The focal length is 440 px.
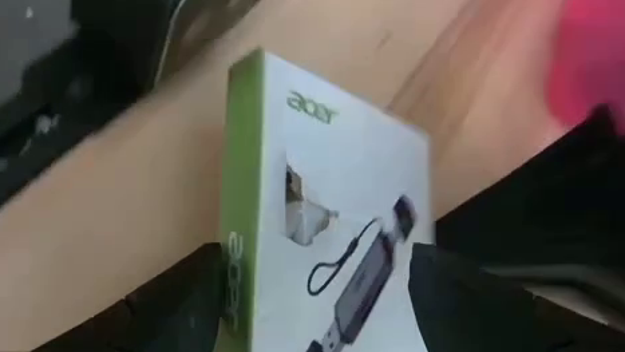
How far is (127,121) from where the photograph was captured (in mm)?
122

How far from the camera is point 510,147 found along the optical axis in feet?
0.68

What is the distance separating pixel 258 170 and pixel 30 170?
0.06 meters

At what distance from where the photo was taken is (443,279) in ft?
0.29

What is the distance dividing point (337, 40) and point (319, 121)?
6.7 cm

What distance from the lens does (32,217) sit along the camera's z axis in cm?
10.5

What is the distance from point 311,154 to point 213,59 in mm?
55

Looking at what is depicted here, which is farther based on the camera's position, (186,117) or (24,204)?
(186,117)

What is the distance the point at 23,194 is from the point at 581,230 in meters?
0.14

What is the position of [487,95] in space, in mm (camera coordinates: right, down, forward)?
(80, -36, 207)

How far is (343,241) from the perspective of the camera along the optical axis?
0.373ft

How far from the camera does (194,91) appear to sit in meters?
0.14

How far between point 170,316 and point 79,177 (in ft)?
0.21

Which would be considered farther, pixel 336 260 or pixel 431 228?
pixel 431 228

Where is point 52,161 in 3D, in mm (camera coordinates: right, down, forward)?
(-67, -4, 109)

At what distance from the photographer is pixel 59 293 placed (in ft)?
0.34

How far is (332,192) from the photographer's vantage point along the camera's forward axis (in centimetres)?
11.4

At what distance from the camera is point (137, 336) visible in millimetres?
60

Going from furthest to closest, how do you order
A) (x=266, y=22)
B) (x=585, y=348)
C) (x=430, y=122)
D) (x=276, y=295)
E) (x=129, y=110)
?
(x=430, y=122)
(x=266, y=22)
(x=129, y=110)
(x=276, y=295)
(x=585, y=348)

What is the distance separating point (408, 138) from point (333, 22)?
6.2 cm

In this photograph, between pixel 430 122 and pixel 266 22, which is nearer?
pixel 266 22

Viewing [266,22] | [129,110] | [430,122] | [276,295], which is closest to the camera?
[276,295]

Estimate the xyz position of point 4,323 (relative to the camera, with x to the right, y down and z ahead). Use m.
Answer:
(-0.073, 0.035, 0.097)
